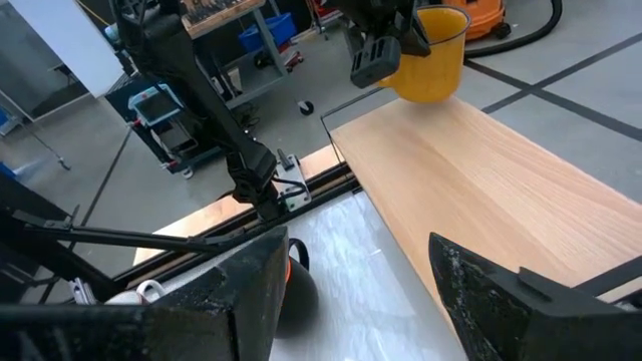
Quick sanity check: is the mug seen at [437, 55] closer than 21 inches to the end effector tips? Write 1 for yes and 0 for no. 1
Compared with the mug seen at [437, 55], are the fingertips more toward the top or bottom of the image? bottom
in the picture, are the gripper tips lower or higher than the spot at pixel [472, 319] higher
